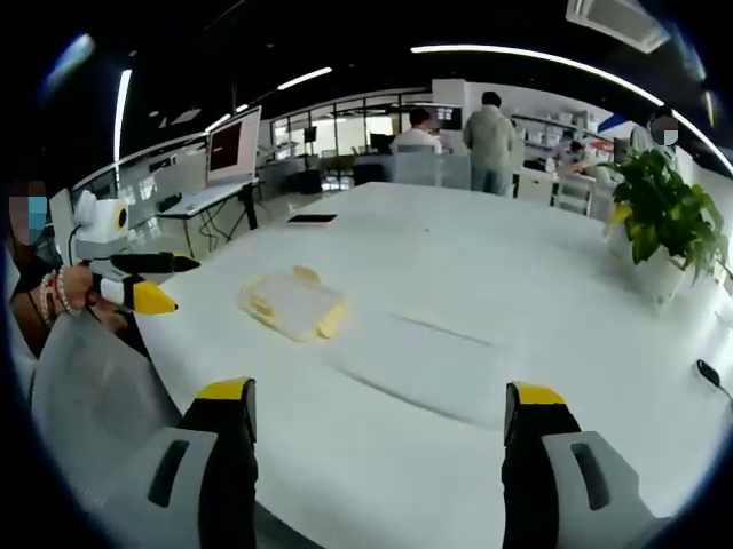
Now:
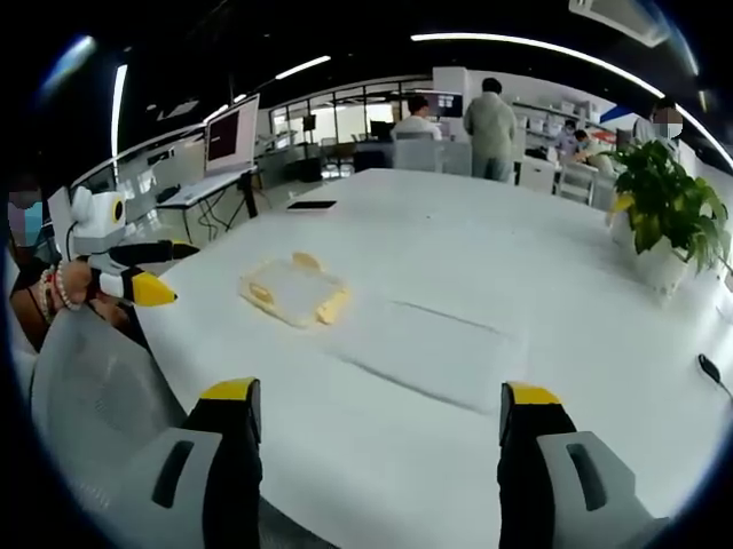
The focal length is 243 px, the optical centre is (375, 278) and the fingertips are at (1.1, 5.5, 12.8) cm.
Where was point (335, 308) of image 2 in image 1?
[335, 322]
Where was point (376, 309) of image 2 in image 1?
[375, 323]
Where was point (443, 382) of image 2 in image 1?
[442, 395]
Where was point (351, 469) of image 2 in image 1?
[349, 479]
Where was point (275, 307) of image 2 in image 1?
[275, 320]
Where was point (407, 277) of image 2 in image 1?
[405, 291]
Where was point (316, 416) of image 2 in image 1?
[316, 428]
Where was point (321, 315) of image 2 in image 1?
[321, 329]
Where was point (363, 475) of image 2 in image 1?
[361, 485]
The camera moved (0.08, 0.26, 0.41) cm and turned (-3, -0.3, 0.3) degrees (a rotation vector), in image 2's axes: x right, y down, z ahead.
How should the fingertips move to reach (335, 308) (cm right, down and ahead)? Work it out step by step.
In image 1: (335, 322)
Lens distortion: small
Corrected for the turn = (335, 322) rotated by (3, 0.3, -0.3) degrees = (337, 309)
Parallax in x = 337 − 335 = 2 px, too small to triangulate
Depth by eye ≈ 31.5 cm
Right of the camera = (x − centre x) × depth / focal length = (335 − 375) × 31.5 / 243 = -5.2 cm
Down from the camera = (y − centre y) × depth / focal length = (308 − 278) × 31.5 / 243 = 3.9 cm
From the fingertips = (right, down, depth) − fingertips = (-5.2, 3.9, 31.5) − (1.1, 5.5, 12.8) = (-6.3, -1.6, 18.7) cm
If I closed now, would that point be between the fingertips? no
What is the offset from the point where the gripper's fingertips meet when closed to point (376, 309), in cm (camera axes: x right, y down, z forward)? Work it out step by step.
In image 1: (375, 323)
Lens distortion: small
Corrected for the turn = (375, 323) rotated by (3, 0.3, -0.3) degrees = (376, 310)
Parallax in y = 310 − 309 = 1 px, too small to triangulate
Depth by eye ≈ 31.2 cm
Right of the camera = (x − centre x) × depth / focal length = (376 − 375) × 31.2 / 243 = 0.1 cm
Down from the camera = (y − centre y) × depth / focal length = (309 − 278) × 31.2 / 243 = 4.0 cm
From the fingertips = (right, down, depth) − fingertips = (0.1, 4.0, 31.2) − (1.1, 5.5, 12.8) = (-1.0, -1.5, 18.4) cm
If I closed now, would that point be between the fingertips? no
